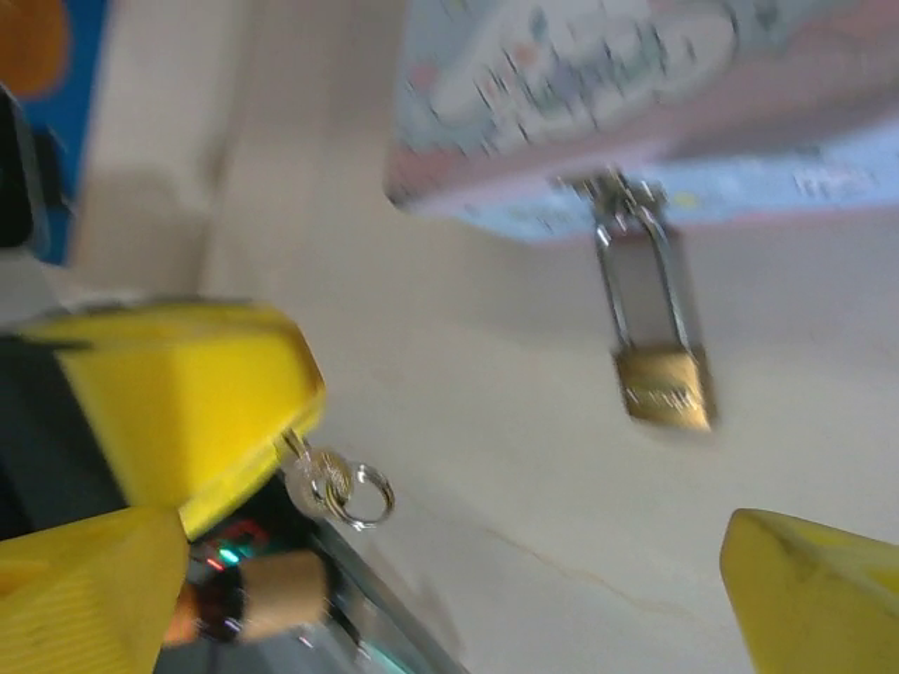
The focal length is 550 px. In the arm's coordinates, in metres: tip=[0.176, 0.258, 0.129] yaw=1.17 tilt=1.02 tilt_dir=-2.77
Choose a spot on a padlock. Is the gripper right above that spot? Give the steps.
Padlock: at (666, 385)
Going straight down, the gripper lands at: (741, 496)
Error right in the image ≈ -0.014 m
Error up in the image ≈ 0.034 m
Image right, in the arm's axes = (cos(yaw), sin(yaw)) = (cos(1.17), sin(1.17)) = (0.390, 0.921)
Image up, in the arm's axes = (-sin(yaw), cos(yaw)) = (-0.921, 0.390)
Move = error right * image right + error up * image up = -0.014 * (0.390, 0.921) + 0.034 * (-0.921, 0.390) = (-0.037, 0.000) m
New position = tip + move = (0.176, 0.258) + (-0.037, 0.000) = (0.139, 0.258) m
Length of the move = sqrt((-0.037)^2 + 0.000^2) = 0.037 m
Lined up (within 0.02 m)? 0.037 >= 0.02, so no
